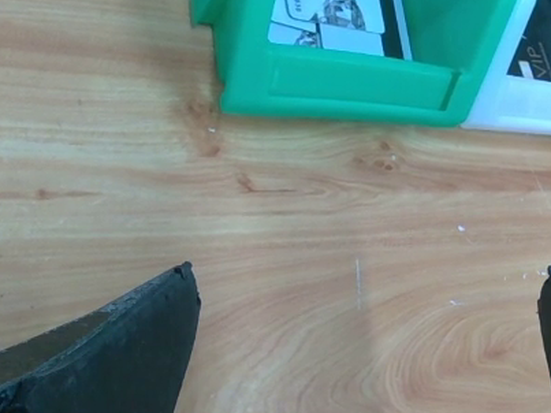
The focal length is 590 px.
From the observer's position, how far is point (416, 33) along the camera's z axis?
292 millimetres

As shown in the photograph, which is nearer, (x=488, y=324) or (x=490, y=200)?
(x=488, y=324)

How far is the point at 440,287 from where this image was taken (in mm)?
280

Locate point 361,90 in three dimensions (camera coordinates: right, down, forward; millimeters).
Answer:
(37, -50, 252)

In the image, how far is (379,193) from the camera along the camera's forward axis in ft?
0.93

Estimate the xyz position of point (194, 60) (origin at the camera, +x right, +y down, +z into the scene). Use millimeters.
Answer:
(-34, -63, 264)

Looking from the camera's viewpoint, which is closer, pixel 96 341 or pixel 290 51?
pixel 96 341

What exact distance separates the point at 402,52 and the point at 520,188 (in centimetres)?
10.7

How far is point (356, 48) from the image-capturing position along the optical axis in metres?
0.27

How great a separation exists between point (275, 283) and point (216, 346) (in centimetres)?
3.5

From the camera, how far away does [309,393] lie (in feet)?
0.78

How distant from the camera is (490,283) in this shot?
0.29 meters

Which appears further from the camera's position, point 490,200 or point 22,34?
point 490,200

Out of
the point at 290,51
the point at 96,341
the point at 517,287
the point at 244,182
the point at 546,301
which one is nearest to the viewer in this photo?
the point at 96,341

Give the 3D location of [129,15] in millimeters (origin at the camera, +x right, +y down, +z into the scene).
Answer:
(-59, -79, 258)

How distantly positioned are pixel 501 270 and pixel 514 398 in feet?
0.21

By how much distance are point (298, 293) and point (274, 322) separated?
17 mm

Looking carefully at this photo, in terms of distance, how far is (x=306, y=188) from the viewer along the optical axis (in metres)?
0.27

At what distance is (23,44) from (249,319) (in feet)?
0.44

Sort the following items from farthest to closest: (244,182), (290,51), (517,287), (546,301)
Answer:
(517,287) → (244,182) → (290,51) → (546,301)

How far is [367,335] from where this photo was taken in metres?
0.26

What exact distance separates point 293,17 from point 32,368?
0.21m

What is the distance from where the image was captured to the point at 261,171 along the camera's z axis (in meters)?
0.26
